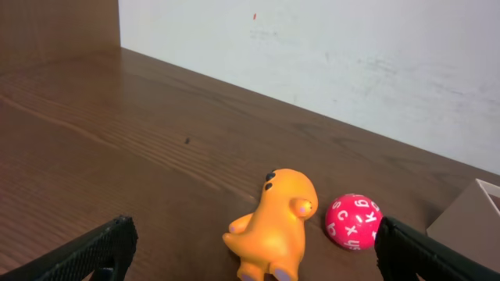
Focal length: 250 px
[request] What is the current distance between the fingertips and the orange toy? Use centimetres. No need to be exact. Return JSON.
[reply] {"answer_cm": 14}
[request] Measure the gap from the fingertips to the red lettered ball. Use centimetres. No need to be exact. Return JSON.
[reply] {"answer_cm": 22}
